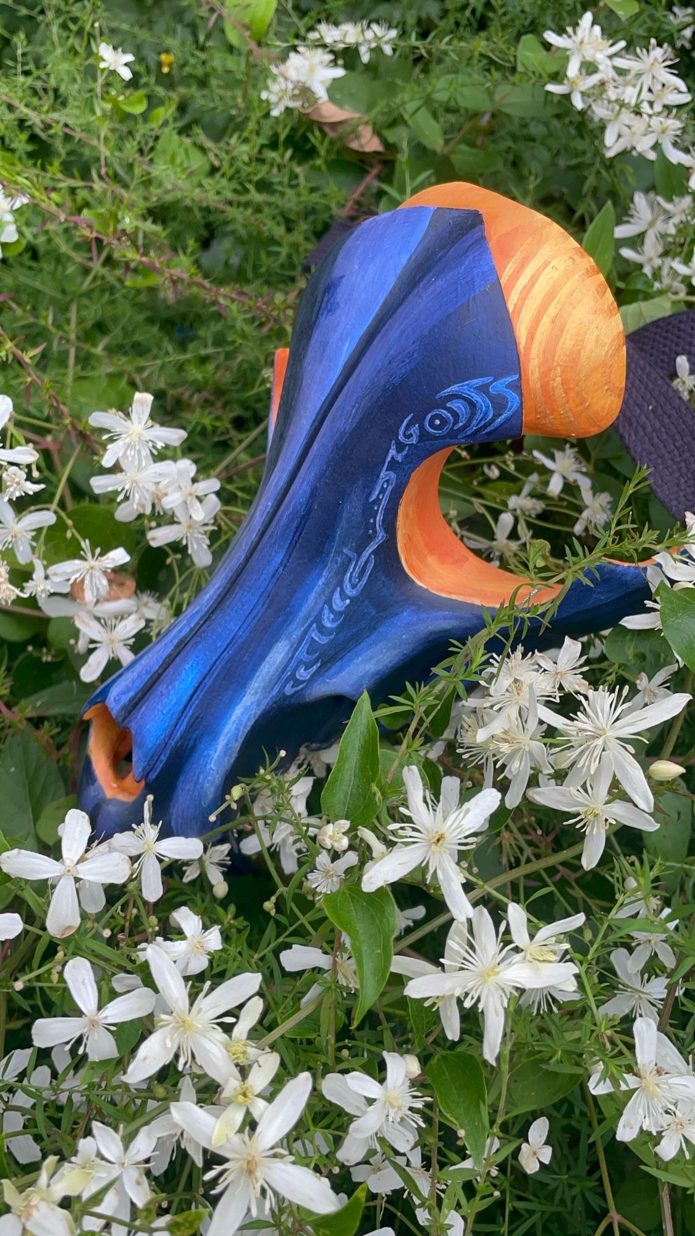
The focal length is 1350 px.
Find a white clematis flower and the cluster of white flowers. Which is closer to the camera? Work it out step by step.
White clematis flower: at (490, 977), depth: about 25.3 cm
Cluster of white flowers: at (156, 479), depth: about 34.6 cm
Depths: 25.3 < 34.6
Answer: white clematis flower
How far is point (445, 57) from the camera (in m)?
0.41
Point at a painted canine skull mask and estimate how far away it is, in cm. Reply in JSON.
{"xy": [366, 497], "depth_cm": 29.6}
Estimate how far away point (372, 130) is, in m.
0.41
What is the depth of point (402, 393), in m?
0.29
